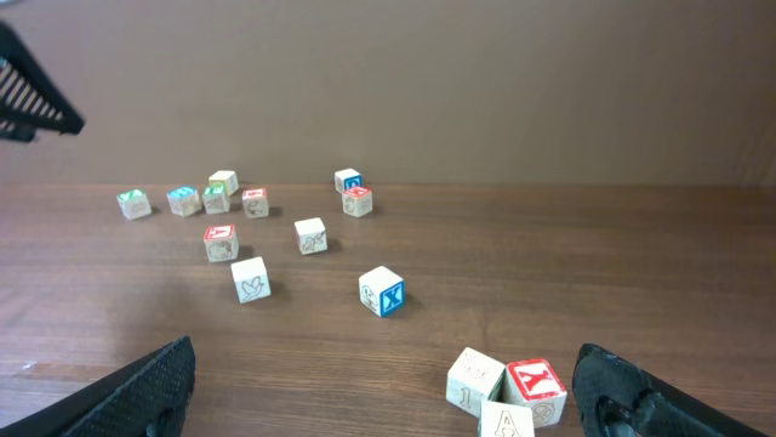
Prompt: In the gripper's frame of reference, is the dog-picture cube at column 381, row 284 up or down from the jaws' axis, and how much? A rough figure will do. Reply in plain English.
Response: The up/down offset of the dog-picture cube at column 381, row 284 from the tool axis, in the tool frame, is 13 cm down.

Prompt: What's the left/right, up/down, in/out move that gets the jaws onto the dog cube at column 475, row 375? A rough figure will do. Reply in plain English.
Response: 6 cm right, 13 cm down and 12 cm forward to get there.

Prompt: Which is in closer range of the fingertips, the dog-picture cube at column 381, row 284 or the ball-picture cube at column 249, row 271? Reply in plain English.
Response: The closer one is the dog-picture cube.

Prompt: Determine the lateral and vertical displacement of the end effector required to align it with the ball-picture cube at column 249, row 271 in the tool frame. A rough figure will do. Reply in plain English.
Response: The alignment correction needed for the ball-picture cube at column 249, row 271 in gripper coordinates is 13 cm left and 13 cm down.

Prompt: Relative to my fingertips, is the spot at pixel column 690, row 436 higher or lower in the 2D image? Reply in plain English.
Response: The spot at pixel column 690, row 436 is lower in the 2D image.

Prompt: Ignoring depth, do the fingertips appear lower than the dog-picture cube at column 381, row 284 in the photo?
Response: Yes.

